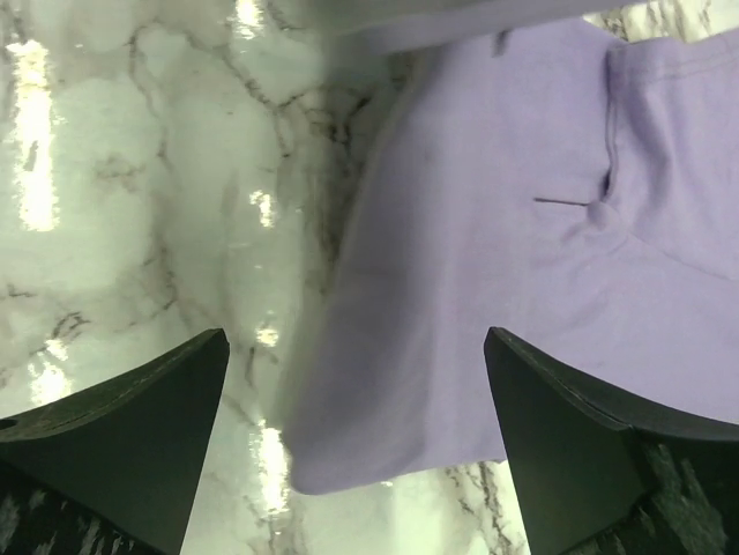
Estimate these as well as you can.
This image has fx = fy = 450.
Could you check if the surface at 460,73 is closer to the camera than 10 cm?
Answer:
No
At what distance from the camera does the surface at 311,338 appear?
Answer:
~20.1 cm
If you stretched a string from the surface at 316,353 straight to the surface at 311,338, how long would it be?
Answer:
~0.7 cm
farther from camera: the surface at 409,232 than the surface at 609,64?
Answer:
No
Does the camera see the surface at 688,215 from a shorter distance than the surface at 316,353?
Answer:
No
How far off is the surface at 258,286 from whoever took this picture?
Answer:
~19.2 cm
